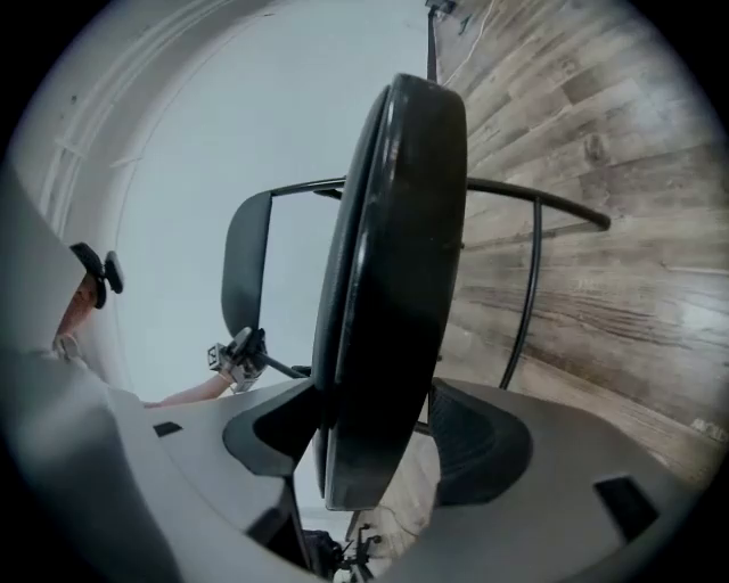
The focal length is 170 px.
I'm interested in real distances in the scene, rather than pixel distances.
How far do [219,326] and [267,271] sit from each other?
0.40 m

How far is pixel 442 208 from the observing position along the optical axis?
75mm

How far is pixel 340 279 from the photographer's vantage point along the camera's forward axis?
0.09 m

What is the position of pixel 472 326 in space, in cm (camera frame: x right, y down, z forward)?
(37.0, 12.3, 54.0)

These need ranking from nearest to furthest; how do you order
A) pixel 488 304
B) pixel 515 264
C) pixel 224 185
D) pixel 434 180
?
pixel 434 180, pixel 515 264, pixel 488 304, pixel 224 185

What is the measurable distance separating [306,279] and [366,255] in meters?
0.73

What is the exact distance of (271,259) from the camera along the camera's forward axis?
719 millimetres

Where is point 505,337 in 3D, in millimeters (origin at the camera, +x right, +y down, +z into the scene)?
(393, 132, 401)

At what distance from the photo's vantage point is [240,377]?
0.36 meters

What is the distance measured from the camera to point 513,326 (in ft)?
1.25

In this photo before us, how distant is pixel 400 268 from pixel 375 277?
0.040 ft

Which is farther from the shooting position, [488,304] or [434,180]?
[488,304]

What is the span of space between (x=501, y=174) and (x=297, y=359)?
1.10m

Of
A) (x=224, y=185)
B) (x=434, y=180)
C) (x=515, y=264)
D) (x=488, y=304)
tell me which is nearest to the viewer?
(x=434, y=180)

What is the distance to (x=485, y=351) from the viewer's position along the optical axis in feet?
1.52

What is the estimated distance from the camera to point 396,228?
0.07 meters

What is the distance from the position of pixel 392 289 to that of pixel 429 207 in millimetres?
43

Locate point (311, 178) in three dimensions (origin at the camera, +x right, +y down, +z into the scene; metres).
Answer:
(-0.254, -0.526, 0.696)

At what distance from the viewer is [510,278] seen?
15.72 inches

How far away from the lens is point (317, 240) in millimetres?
734

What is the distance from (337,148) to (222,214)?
651mm

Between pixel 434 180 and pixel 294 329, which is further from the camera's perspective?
pixel 294 329
